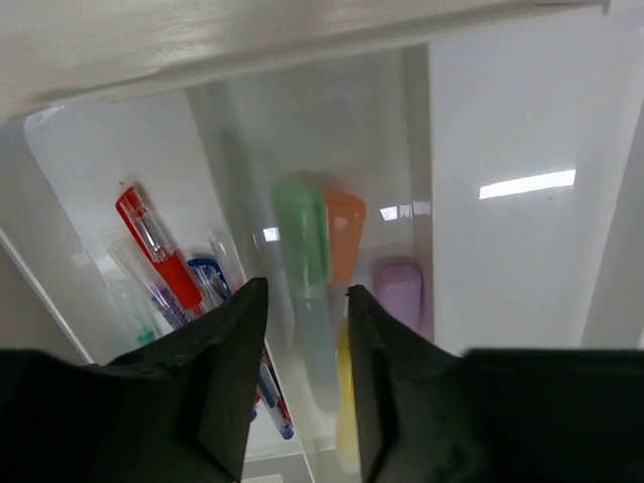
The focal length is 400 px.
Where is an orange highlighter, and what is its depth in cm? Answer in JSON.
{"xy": [346, 233], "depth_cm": 17.4}
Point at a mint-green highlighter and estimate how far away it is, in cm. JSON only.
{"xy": [302, 242], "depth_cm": 17.2}
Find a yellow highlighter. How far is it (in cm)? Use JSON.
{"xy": [345, 428], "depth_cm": 25.6}
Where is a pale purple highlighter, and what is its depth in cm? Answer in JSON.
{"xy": [400, 292], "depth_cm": 19.1}
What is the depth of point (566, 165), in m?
0.182
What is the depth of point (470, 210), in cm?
19.1
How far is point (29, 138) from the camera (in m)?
0.159
